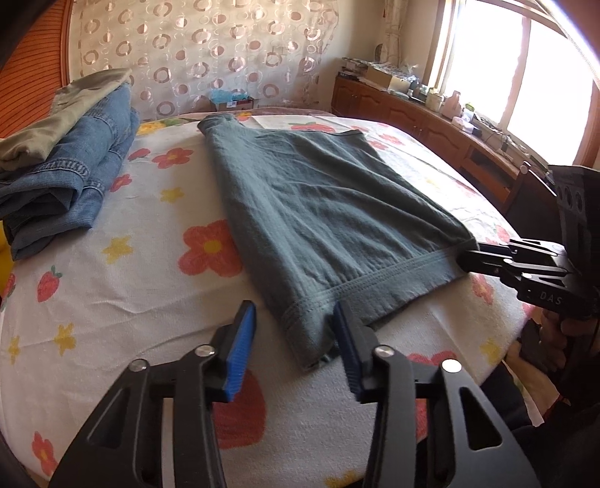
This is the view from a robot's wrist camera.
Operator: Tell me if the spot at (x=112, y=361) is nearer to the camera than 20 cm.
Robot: yes
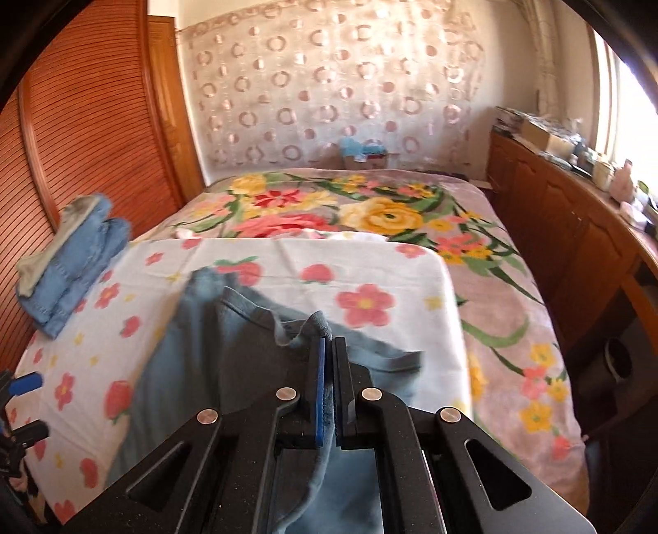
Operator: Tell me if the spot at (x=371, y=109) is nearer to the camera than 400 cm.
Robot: yes
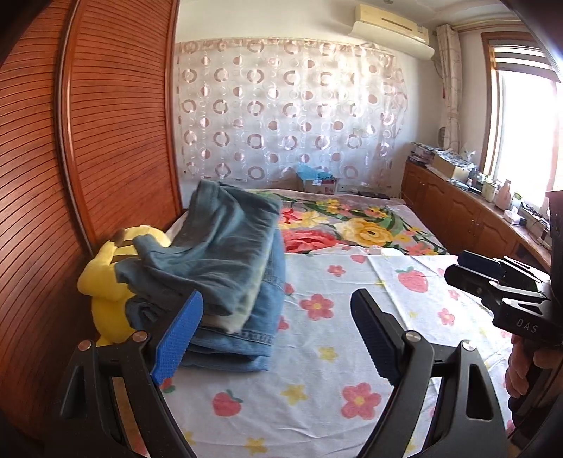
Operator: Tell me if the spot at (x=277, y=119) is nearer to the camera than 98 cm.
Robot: no
